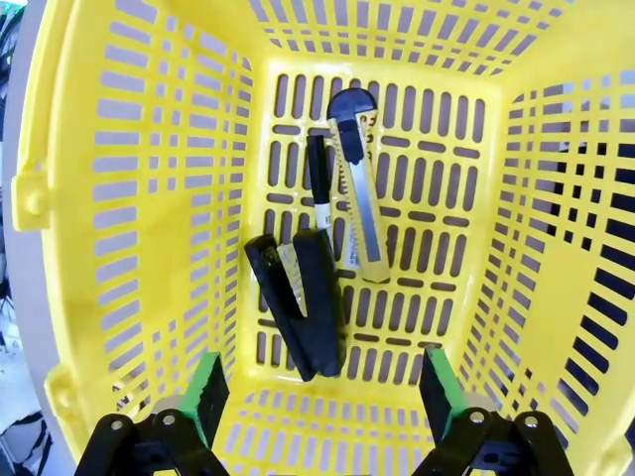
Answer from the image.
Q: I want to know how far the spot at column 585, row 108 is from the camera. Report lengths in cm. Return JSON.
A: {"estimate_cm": 14.7}
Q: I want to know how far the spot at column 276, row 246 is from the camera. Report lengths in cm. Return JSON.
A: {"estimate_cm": 27.4}
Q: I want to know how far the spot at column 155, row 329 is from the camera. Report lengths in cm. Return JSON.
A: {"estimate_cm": 18.2}
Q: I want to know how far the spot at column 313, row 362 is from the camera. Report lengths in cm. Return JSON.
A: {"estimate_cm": 27.6}
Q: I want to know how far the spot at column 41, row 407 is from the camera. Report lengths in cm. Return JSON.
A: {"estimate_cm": 40.2}
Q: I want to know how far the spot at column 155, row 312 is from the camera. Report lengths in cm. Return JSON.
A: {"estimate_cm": 18.0}
